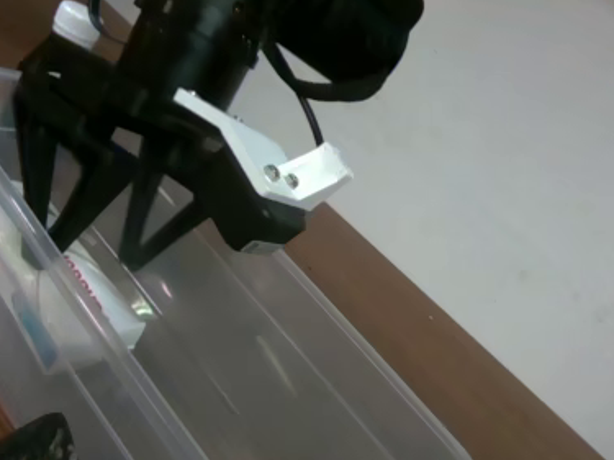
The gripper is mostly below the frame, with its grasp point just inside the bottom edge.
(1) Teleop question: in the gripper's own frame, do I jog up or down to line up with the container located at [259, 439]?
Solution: Down
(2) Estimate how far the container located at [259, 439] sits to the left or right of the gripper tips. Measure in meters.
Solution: 0.045 meters left
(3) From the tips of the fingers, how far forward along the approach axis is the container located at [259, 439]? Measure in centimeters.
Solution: Approx. 16.9 centimeters
